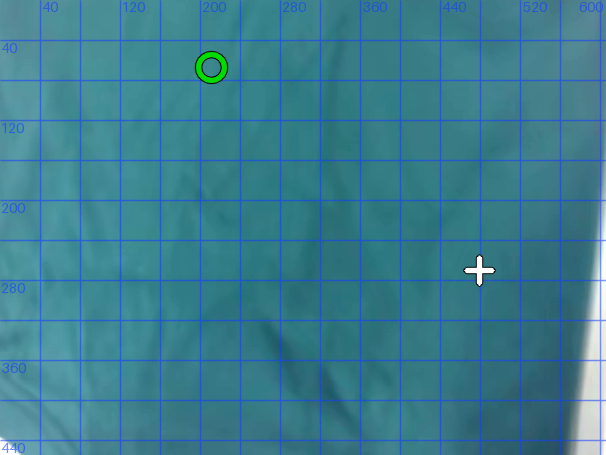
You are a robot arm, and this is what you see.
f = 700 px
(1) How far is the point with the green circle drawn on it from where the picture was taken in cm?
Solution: 29.8 centimetres
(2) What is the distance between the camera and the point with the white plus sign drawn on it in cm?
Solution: 23.2 centimetres
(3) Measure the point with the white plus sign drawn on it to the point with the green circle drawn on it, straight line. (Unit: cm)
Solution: 14.2 centimetres
